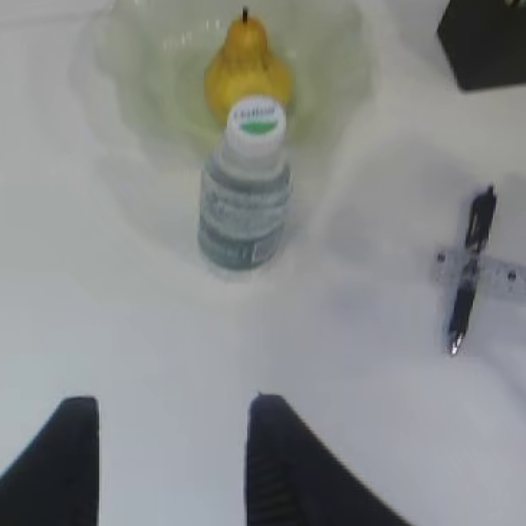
(1) Estimate depth: the pear @ 246,68. Report lengths in inches. Answer in JSON.
Solution: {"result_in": 21.2}
(2) Would you mind estimating how wide the bottle @ 246,187 is? Report lengths in inches. Answer in JSON.
Solution: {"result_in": 2.2}
(3) Which is farther from the spot the photo was taken from, the bottle @ 246,187 or the pen @ 485,204? Answer in JSON.
Solution: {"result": "pen"}
